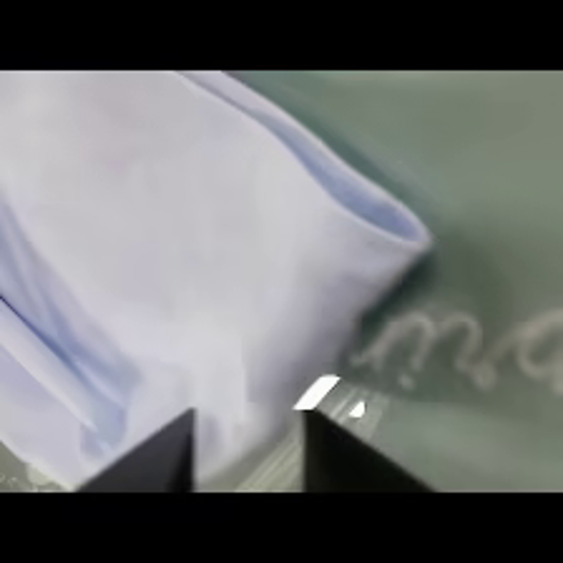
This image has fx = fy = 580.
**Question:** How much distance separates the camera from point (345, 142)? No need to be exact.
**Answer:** 14 cm

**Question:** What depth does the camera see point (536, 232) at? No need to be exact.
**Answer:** 12 cm

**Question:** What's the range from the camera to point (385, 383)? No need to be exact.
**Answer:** 16 cm

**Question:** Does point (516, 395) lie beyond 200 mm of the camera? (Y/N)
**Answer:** N

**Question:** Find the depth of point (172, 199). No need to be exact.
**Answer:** 18 cm

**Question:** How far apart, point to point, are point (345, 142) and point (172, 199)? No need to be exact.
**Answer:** 6 cm

